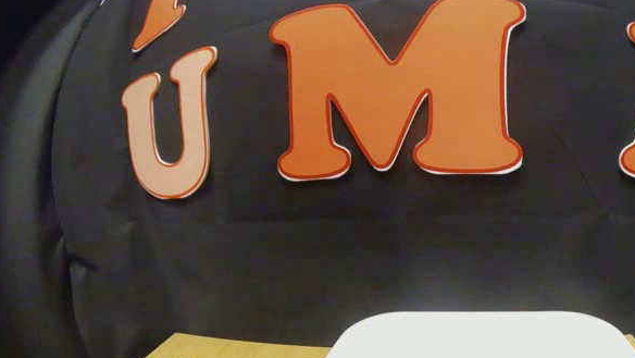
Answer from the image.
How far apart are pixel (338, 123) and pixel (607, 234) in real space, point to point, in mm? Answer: 438 millimetres
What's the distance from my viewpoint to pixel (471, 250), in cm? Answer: 45.6 centimetres
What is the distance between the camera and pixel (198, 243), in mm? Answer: 620 millimetres
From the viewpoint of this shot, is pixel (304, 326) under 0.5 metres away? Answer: no
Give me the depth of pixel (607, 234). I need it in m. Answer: 0.374 metres
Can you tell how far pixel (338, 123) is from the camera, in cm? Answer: 48.3 centimetres
